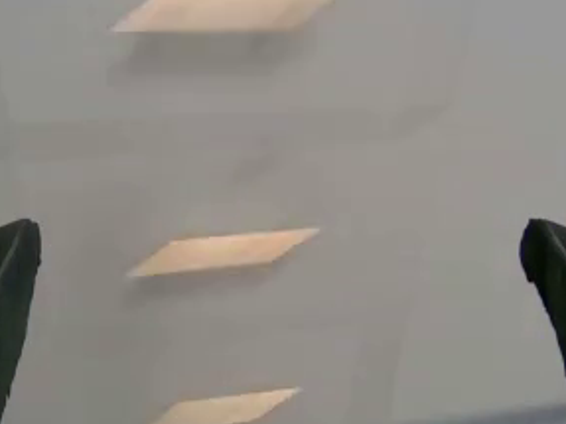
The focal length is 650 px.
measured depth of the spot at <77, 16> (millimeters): 494
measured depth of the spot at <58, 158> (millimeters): 544
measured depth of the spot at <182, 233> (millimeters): 620
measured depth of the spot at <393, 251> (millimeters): 716
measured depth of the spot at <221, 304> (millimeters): 679
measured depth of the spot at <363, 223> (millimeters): 683
